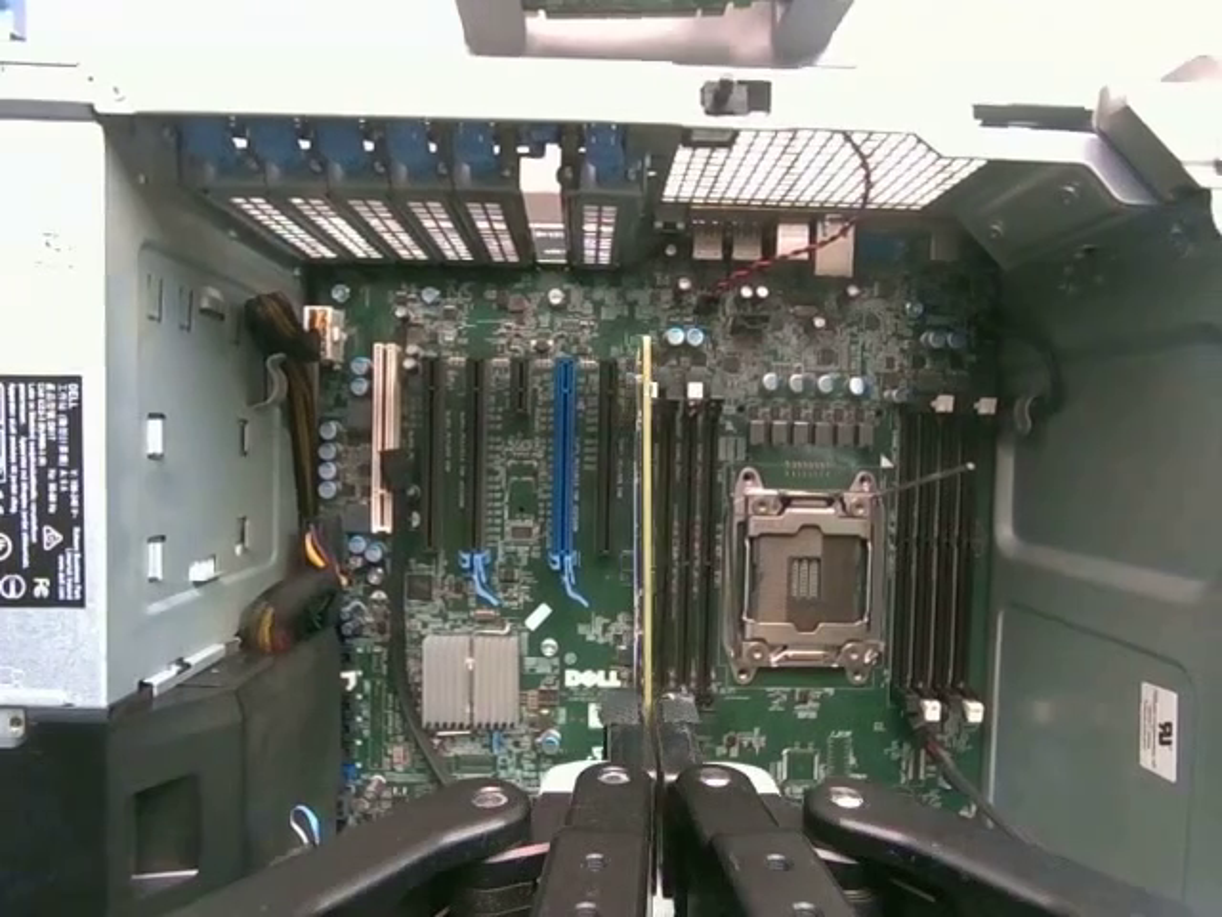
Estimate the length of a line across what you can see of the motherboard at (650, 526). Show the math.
True size ≈ 30.6 cm
Opposite edges: (349, 534), (988, 518)
Apparent size = √((988 - 349)² + (534 - 518)²) = 639 px
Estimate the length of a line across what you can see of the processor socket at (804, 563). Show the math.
True size ≈ 8.3 cm
Opposite edges: (803, 666), (806, 491)
Apparent size = √((806 - 803)² + (666 - 491)²) = 175 px
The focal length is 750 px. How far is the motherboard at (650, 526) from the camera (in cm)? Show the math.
Depth = focal length × true size / apparent size = 750 × 30.6 / 639 = 35.9 cm
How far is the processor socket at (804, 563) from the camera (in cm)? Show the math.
Depth = focal length × true size / apparent size = 750 × 8.3 / 175 = 35.6 cm
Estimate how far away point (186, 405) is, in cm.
25.1
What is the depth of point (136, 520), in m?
0.223
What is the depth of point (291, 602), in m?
0.288
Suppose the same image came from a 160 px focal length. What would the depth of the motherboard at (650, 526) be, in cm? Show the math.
Depth = focal length × true size / apparent size = 160 × 30.6 / 639 = 7.7 cm
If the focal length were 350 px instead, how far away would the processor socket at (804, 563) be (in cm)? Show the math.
Depth = focal length × true size / apparent size = 350 × 8.3 / 175 = 16.6 cm
